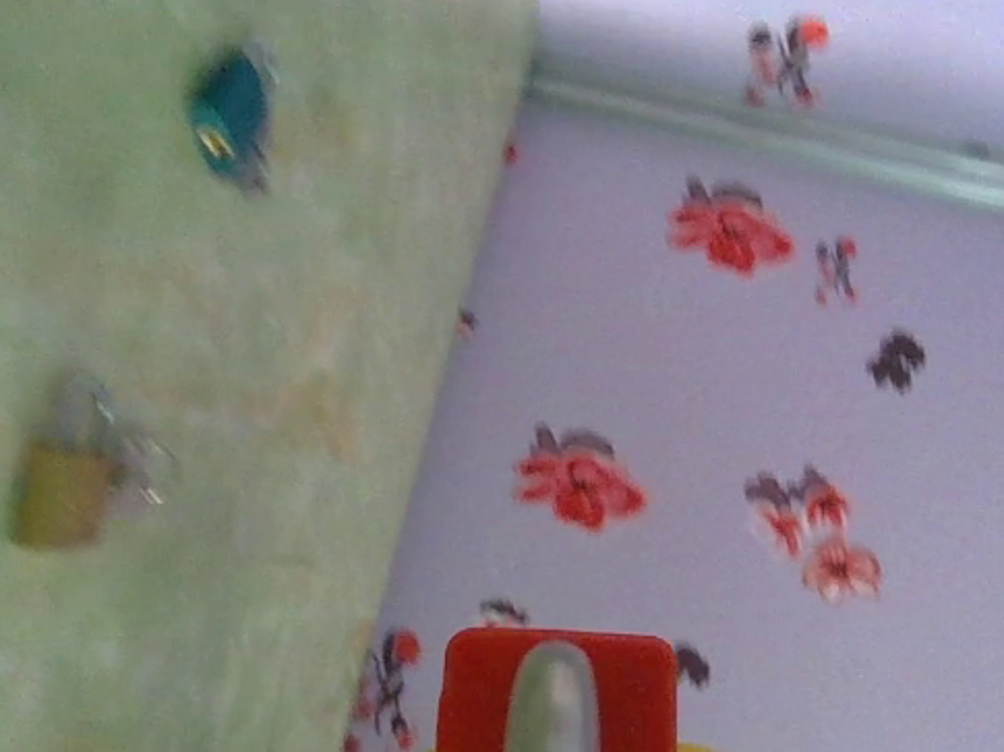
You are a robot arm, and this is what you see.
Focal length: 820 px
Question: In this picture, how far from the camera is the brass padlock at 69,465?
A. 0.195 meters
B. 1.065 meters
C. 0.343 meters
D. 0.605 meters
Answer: A

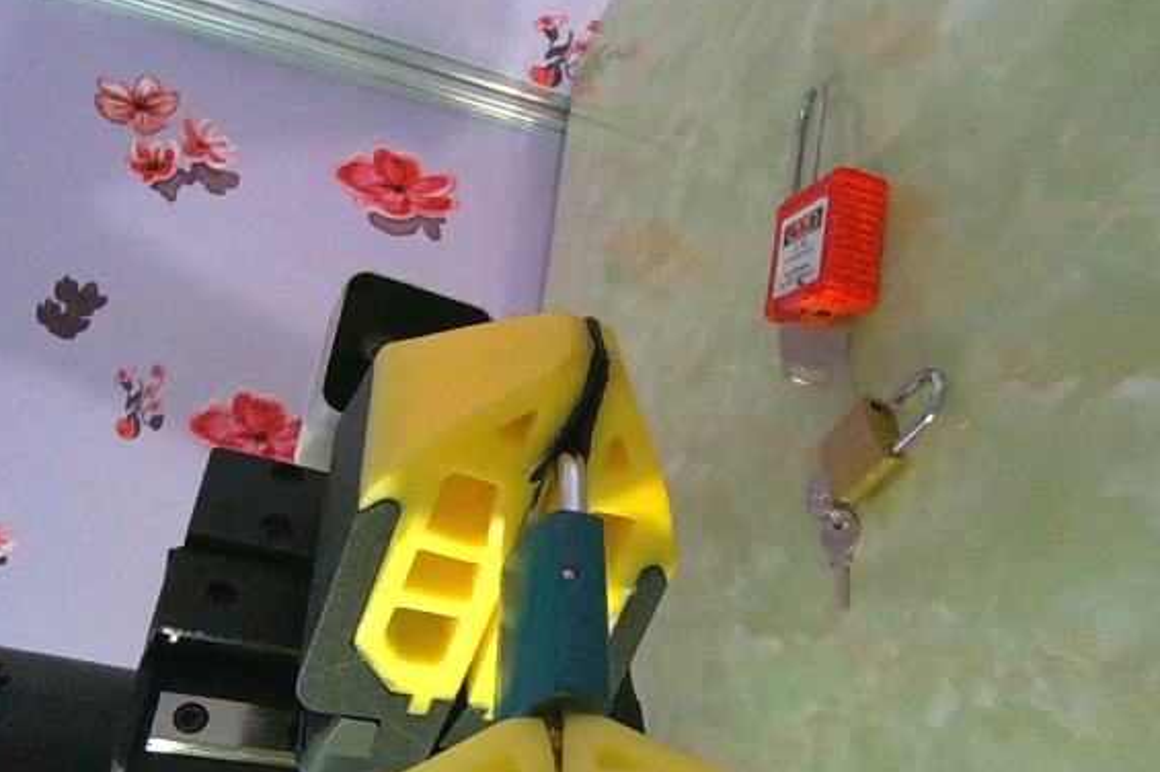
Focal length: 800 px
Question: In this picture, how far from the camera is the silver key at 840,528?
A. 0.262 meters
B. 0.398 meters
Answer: A

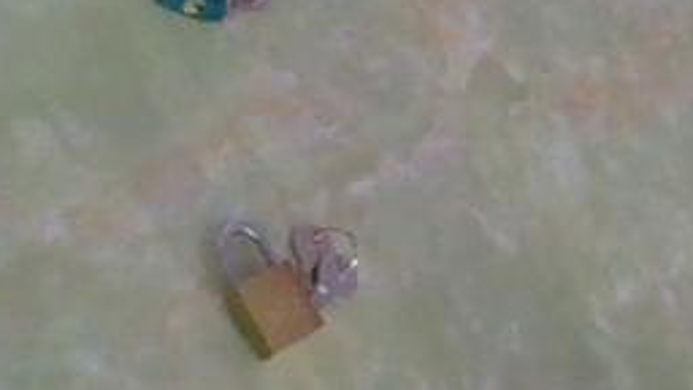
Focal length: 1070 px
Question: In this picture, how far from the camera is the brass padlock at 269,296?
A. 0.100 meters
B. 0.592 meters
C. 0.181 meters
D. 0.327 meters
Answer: D

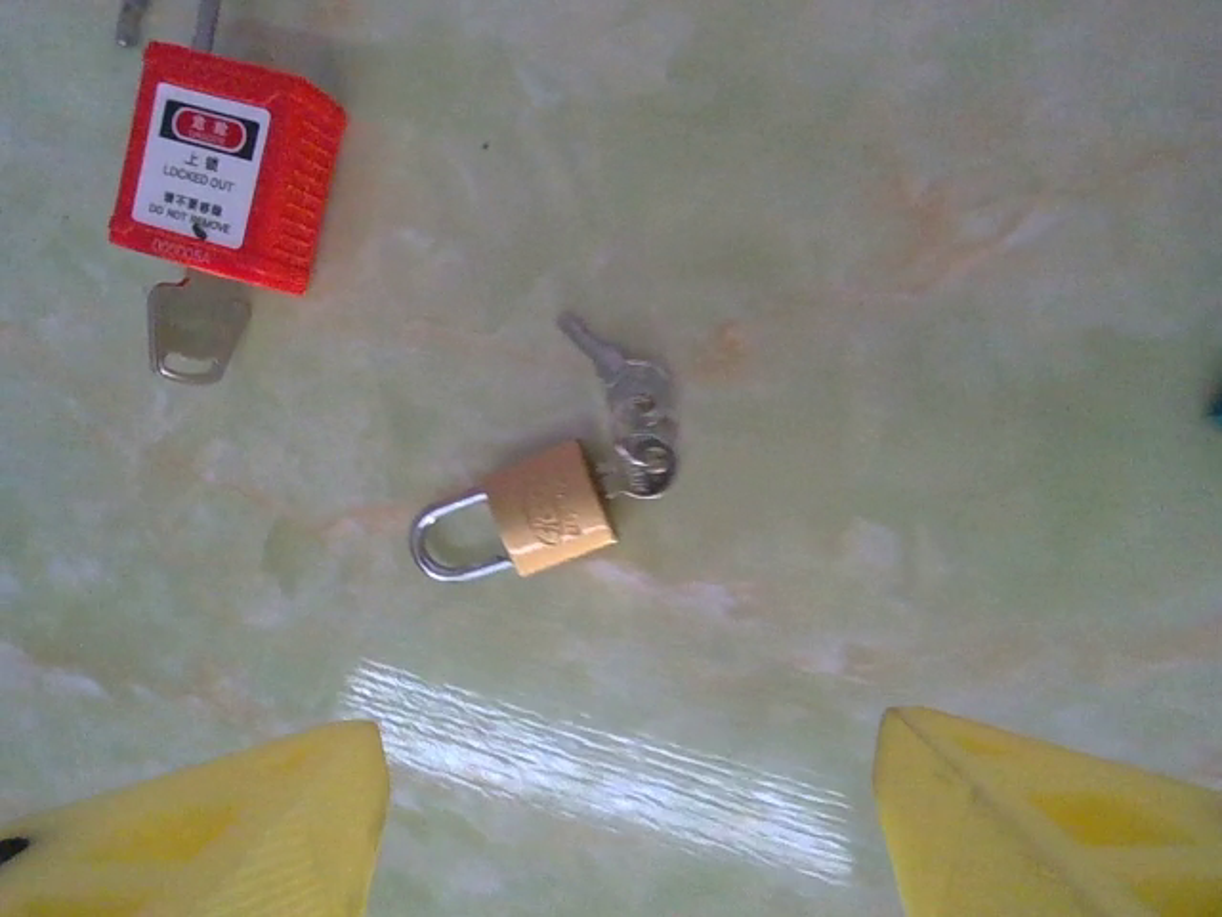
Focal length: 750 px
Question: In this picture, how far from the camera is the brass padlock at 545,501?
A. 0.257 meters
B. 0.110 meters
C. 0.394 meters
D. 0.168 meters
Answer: D

